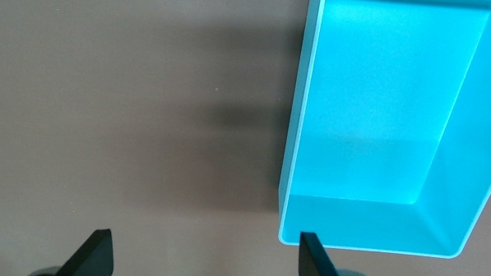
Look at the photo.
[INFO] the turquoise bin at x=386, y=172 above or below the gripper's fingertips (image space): above
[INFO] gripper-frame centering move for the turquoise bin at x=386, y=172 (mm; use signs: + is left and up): [-250, -50]
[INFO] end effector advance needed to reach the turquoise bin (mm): 310
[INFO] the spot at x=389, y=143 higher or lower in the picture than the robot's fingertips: higher
